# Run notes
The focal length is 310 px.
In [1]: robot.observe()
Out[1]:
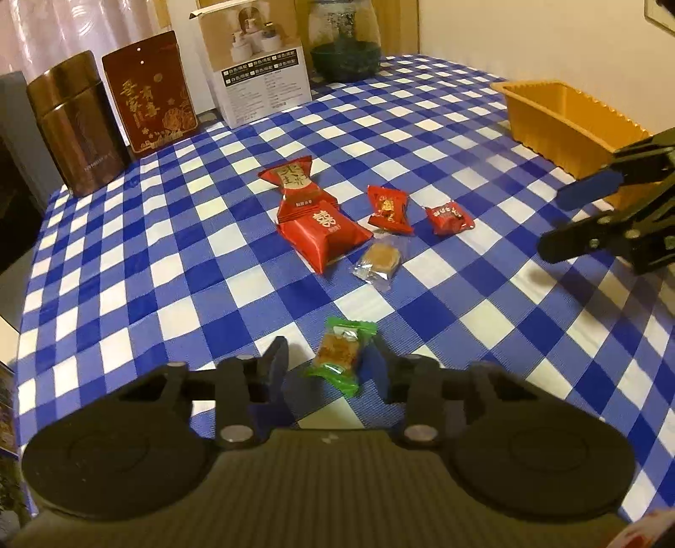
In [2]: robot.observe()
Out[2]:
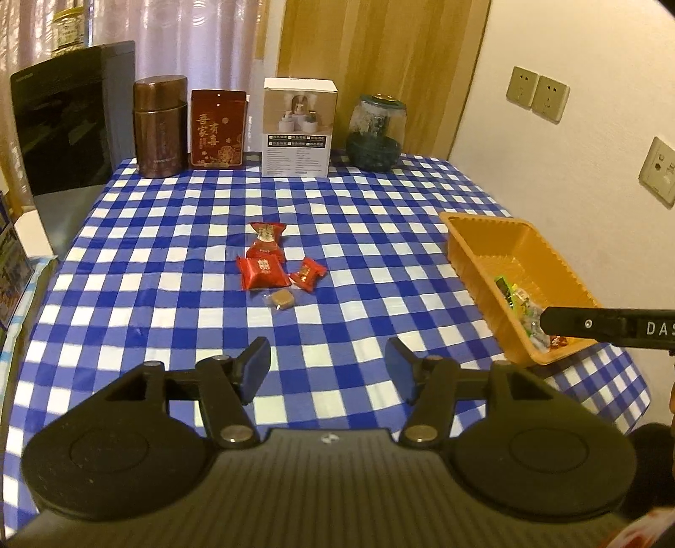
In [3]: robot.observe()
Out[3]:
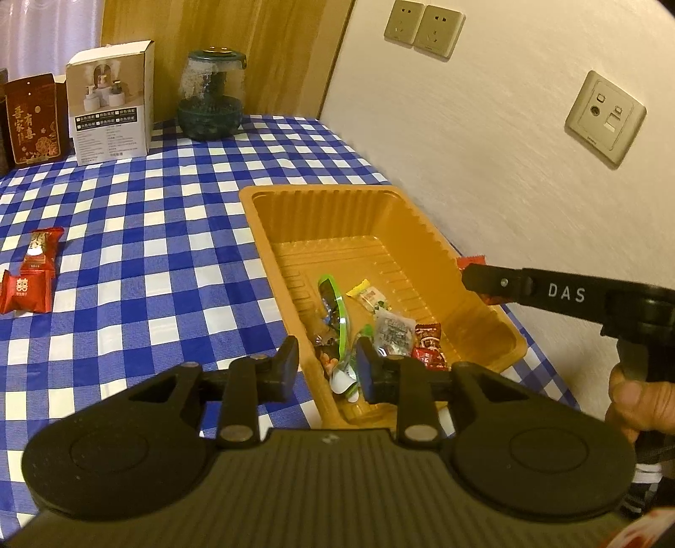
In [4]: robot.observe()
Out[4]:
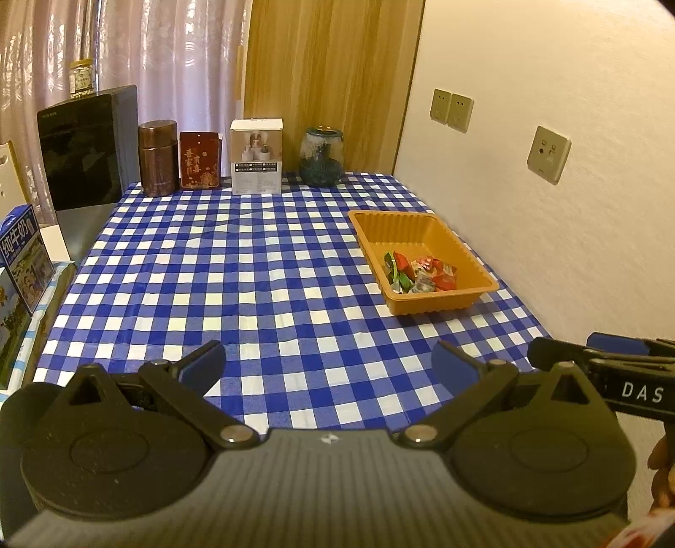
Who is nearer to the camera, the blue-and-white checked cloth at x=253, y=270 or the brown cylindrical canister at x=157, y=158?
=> the blue-and-white checked cloth
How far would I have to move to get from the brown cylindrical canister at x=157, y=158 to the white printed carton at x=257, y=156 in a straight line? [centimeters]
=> 26.4cm
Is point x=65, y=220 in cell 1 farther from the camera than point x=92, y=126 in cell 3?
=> no
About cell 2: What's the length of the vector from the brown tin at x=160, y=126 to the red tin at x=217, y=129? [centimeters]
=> 11.1cm
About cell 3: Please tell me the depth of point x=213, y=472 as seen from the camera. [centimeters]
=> 4.7cm
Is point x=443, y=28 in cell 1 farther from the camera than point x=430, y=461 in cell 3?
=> yes
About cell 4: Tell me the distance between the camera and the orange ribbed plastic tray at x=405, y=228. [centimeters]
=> 67.2cm
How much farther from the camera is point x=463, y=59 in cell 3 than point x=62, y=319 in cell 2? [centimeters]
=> 9.0cm
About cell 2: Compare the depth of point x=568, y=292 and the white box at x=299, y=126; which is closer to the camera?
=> point x=568, y=292
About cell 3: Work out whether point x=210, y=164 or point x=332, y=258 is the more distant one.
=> point x=210, y=164
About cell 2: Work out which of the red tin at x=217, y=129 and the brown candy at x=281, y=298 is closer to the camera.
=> the brown candy
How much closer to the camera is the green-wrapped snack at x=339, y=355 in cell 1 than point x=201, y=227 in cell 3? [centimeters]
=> 20.4cm
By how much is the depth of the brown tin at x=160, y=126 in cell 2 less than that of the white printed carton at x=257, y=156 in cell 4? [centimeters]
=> 26.7cm
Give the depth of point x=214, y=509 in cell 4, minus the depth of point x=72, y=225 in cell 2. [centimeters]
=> -66.3cm
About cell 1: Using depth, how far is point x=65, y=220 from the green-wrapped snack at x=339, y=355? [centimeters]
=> 40.0cm
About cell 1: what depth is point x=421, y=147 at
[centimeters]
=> 31.1cm
